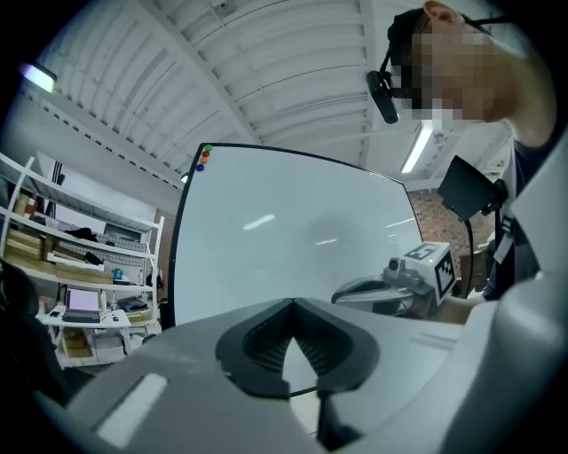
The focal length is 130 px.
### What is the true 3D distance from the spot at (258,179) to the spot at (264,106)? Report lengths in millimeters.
1364 millimetres.

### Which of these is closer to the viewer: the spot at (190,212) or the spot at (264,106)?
The spot at (190,212).

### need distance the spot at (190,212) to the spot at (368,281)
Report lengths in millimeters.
462 millimetres.

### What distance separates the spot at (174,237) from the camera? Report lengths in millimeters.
306 millimetres.

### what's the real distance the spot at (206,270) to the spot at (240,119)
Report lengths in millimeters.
1534 millimetres.

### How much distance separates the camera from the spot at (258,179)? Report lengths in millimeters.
425 millimetres.

